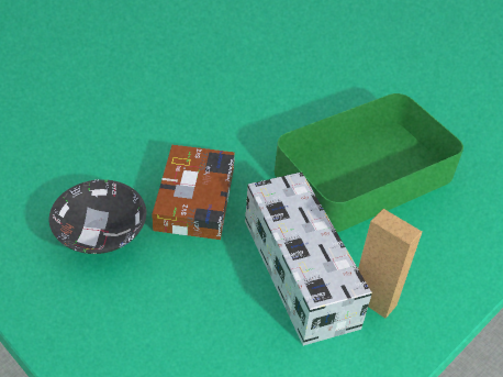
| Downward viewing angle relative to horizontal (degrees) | 46 |
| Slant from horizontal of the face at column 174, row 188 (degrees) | 0 |
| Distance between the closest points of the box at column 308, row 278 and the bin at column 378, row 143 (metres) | 0.008 |
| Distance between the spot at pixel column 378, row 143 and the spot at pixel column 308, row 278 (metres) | 0.315 |
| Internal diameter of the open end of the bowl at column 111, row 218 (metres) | 0.106 |
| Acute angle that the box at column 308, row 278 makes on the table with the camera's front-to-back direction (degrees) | 24 |
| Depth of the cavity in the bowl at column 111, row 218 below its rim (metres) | 0.031 |
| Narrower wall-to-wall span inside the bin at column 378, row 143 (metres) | 0.132 |
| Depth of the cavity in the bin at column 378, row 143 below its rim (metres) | 0.051 |
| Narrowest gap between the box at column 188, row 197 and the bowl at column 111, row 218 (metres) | 0.007 |
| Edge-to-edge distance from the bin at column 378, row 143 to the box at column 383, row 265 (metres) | 0.078 |
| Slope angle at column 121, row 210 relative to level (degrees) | 38 |
